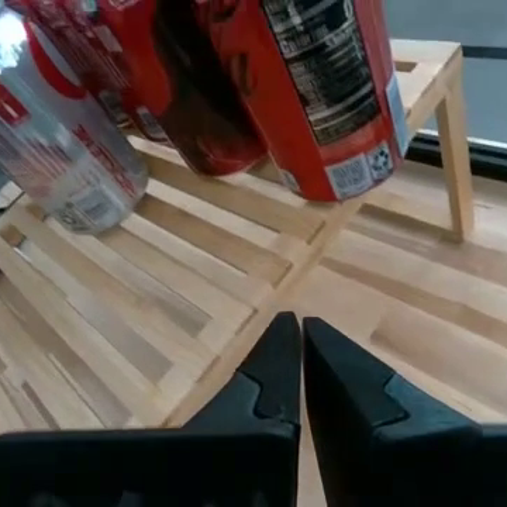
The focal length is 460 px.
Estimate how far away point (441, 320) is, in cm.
34.0
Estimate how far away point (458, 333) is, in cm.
33.0
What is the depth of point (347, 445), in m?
0.07
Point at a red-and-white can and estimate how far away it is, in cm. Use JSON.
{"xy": [303, 49], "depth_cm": 15.9}
